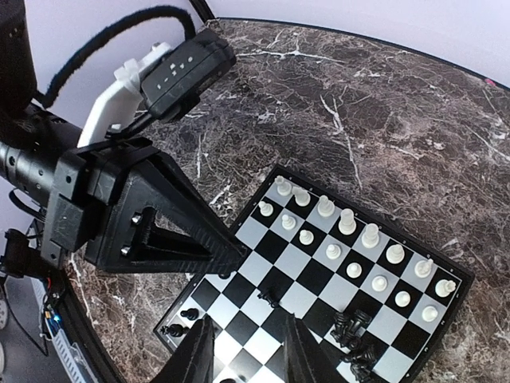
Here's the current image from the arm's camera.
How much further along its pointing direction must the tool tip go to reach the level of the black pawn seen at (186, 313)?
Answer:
14.5 centimetres
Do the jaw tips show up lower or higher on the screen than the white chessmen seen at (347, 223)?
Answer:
lower
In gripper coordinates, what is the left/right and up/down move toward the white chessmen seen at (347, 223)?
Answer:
10.1 centimetres to the right, then 5.6 centimetres down
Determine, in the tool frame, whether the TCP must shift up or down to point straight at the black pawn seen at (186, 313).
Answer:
down
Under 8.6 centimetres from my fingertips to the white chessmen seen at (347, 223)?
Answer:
no
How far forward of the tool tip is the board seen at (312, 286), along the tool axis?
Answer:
14.3 centimetres
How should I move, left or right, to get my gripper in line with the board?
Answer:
right
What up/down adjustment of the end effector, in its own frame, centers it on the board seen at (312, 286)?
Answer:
12.3 centimetres down
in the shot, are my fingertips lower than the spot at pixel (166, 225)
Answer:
yes
